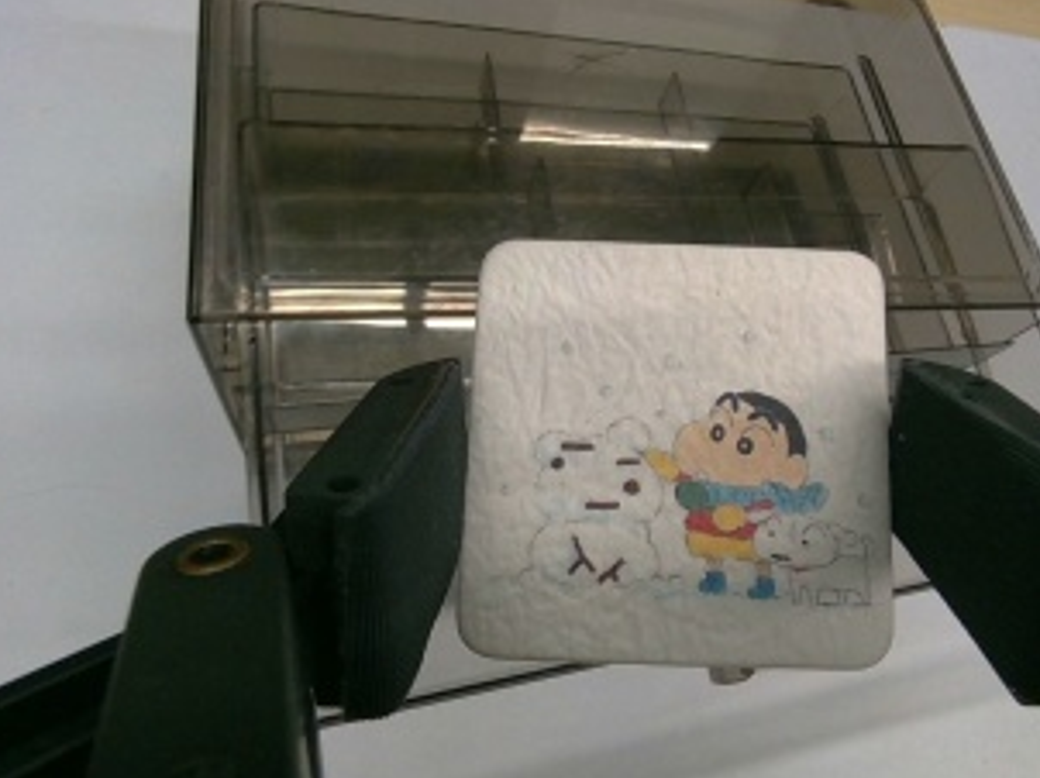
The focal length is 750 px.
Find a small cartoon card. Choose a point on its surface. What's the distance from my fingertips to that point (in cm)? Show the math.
Where the fingertips would meet: at (693, 420), depth ≈ 11.2 cm
Small cartoon card: at (680, 487), depth ≈ 8.8 cm
Forward = object depth − fingertip depth = 8.8 − 11.2 = -2.4 cm
Right of the fingertips ≈ -0.4 cm
Down from the fingertips ≈ 0.8 cm
Total distance = √(forward² + right² + down²) = √((-2.4)² + (-0.4)² + 0.8²) = 2.6 cm
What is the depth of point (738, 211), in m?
0.212
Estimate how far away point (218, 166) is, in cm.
15.8
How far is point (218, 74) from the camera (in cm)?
16.8
